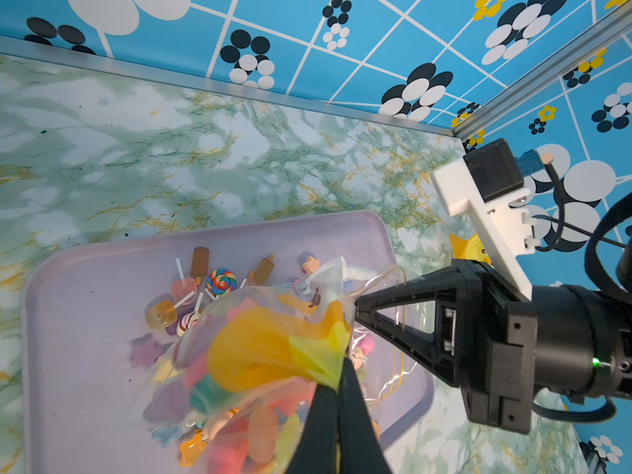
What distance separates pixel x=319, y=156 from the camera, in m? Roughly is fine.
0.41 metres.

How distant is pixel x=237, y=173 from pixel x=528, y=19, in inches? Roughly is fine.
21 inches.

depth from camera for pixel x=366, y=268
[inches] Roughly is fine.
15 inches.

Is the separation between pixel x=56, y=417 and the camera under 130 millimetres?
Nope.

